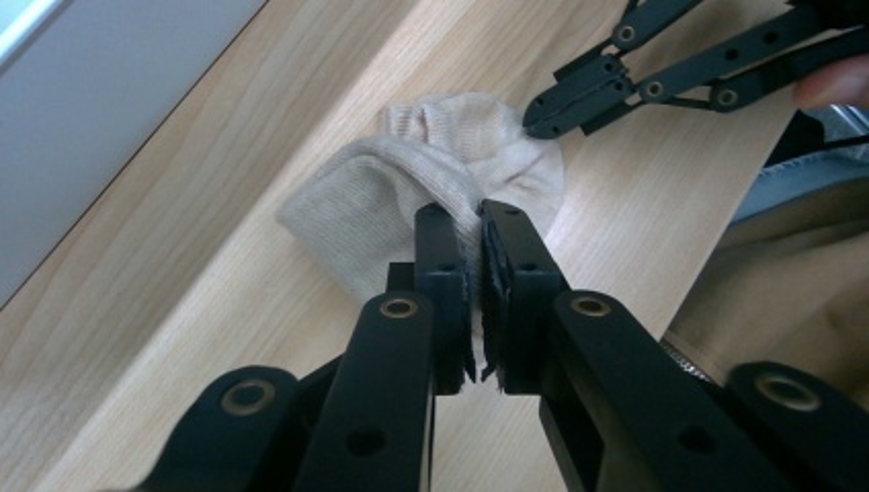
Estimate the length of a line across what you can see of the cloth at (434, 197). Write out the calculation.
Real size ~ 9.6 cm
Edge pixels: (340, 282), (519, 122)
Apparent size = sqrt((519 - 340)**2 + (282 - 122)**2) = 240 px
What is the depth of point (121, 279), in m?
0.16
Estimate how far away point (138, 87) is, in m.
0.13
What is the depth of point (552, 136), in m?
0.17
